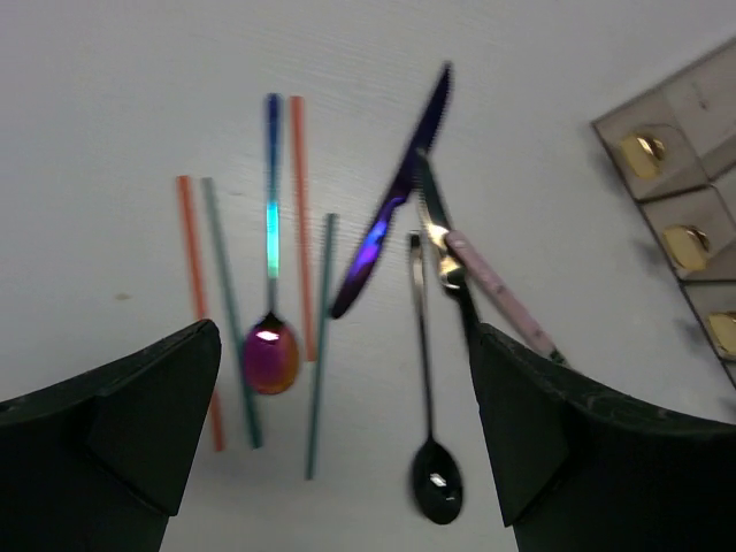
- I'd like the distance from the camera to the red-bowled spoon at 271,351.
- 0.295 m
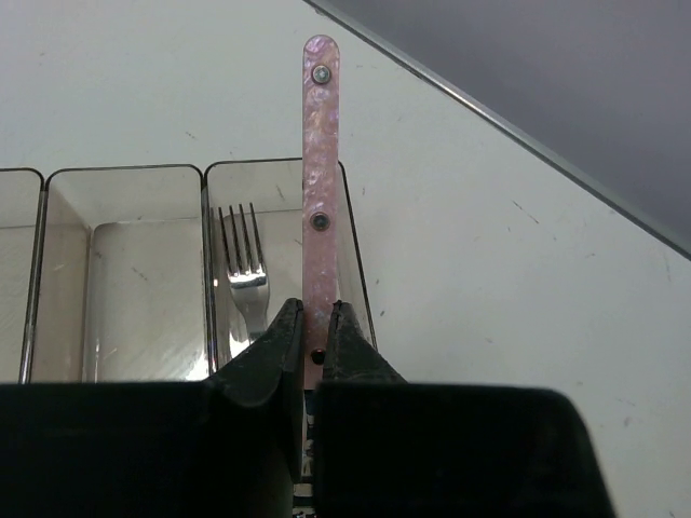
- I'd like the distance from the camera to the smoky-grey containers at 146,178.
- 0.233 m
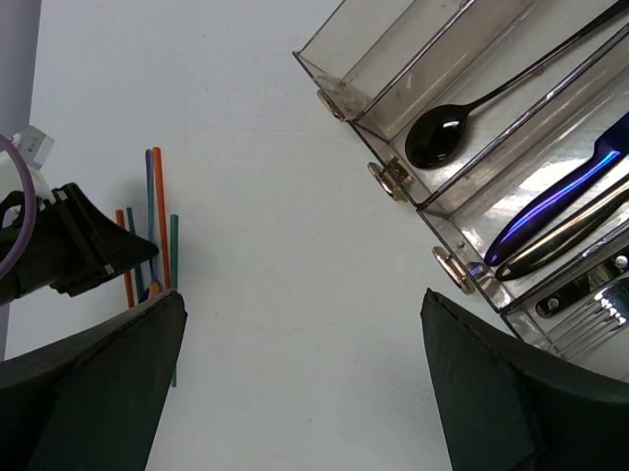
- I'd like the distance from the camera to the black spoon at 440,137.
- 0.325 m
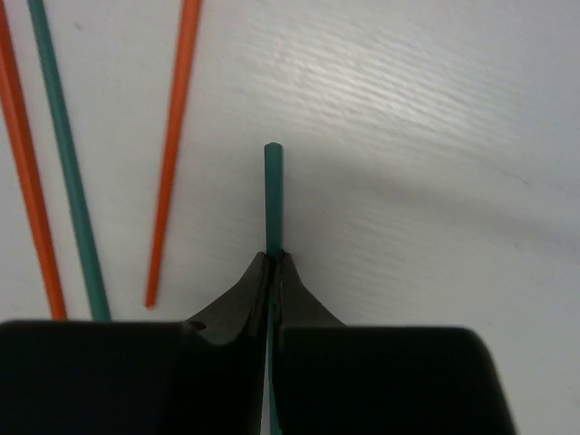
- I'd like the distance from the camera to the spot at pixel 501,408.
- 0.030 m
